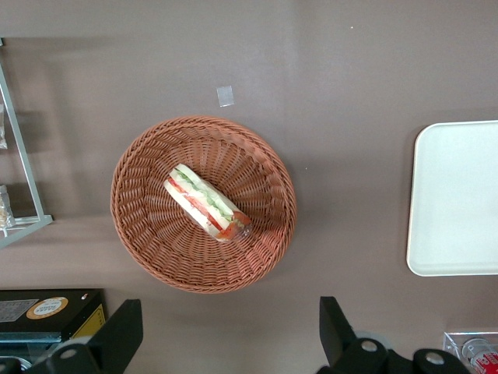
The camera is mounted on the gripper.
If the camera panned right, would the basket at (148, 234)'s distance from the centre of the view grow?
yes
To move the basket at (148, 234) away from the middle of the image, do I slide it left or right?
left
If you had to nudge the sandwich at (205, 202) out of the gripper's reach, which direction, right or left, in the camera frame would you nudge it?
left
